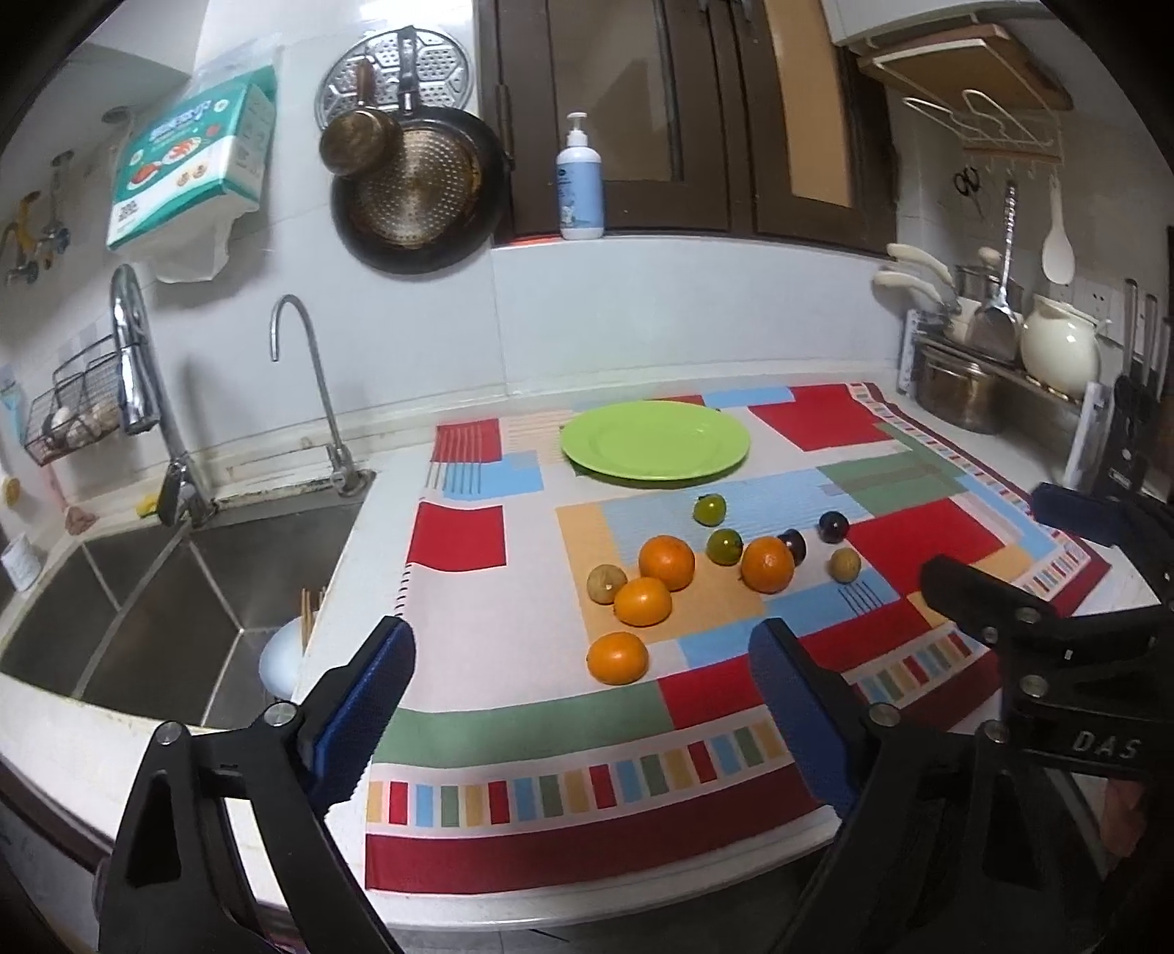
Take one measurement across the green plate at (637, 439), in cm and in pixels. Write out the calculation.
Physical size ≈ 21.8 cm
Opposite edges: (561, 440), (749, 440)
Size in the image = 749 - 561 = 188 px
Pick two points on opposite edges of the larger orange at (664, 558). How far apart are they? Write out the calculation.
Physical size ≈ 4.2 cm
Opposite edges: (642, 547), (693, 574)
Size in the image = √((693 - 642)² + (574 - 547)²) = 58 px
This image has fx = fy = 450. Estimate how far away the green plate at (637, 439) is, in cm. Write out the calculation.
Distance from the camera = focal length × physical size / size in the image = 450 × 21.8 / 188 = 52.2 cm
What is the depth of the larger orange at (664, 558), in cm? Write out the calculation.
Distance from the camera = focal length × physical size / size in the image = 450 × 4.2 / 58 = 32.6 cm
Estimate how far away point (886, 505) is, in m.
0.388
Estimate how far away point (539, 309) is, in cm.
55.4
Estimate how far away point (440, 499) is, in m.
0.439
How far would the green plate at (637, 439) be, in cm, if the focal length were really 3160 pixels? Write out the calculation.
Distance from the camera = focal length × physical size / size in the image = 3160 × 21.8 / 188 = 366.4 cm
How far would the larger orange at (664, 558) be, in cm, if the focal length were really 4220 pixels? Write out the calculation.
Distance from the camera = focal length × physical size / size in the image = 4220 × 4.2 / 58 = 305.6 cm
